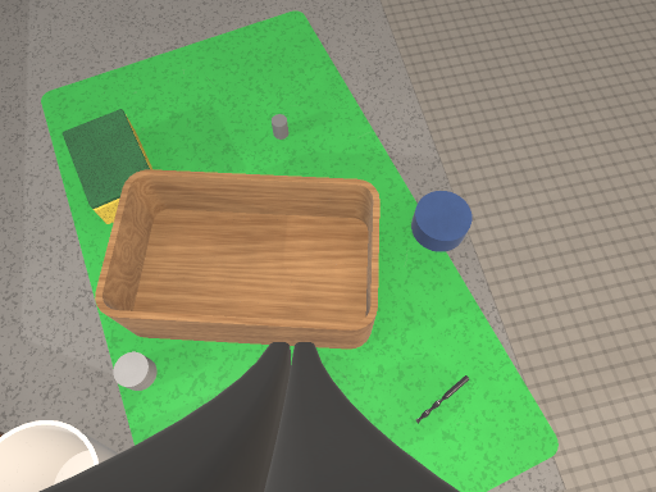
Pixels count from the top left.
jaw alignment to the cylinder (centimeters)	left 15, down 13
jaw alignment to the cup (centimeters)	left 21, down 18
jaw alignment to the drill bit (centimeters)	right 11, down 16
jaw alignment to the cap @ column 279, row 126 (centimeters)	left 4, up 7
